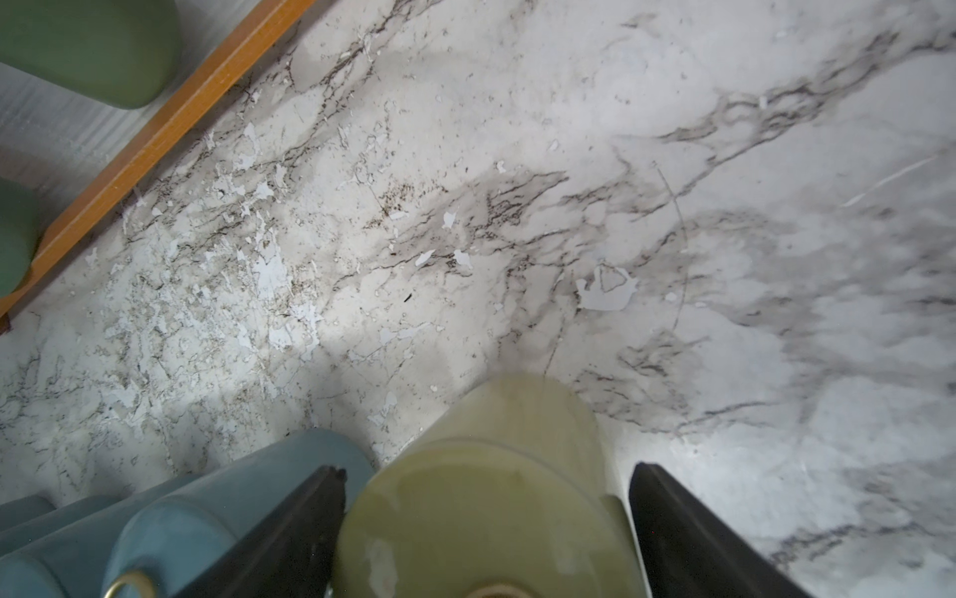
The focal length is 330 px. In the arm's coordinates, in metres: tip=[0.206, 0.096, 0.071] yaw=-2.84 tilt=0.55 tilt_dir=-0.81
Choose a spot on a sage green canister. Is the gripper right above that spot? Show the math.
Sage green canister: at (104, 48)
Spot straight below the gripper: (519, 415)
Error right in the image ≈ -0.193 m
Error up in the image ≈ 0.163 m
Image right, in the arm's axes = (cos(yaw), sin(yaw)) = (cos(-2.84), sin(-2.84)) = (-0.955, -0.297)
Image up, in the arm's axes = (-sin(yaw), cos(yaw)) = (0.297, -0.955)
Move = error right × image right + error up × image up = -0.193 × (-0.955, -0.297) + 0.163 × (0.297, -0.955) = (0.233, -0.098) m
Goal = tip + move = (0.206, 0.096) + (0.233, -0.098) = (0.439, -0.002) m
Length of the move = √(0.233² + (-0.098)²) = 0.253 m
Lined up (within 0.02 m)? 0.253 ≥ 0.02, so no
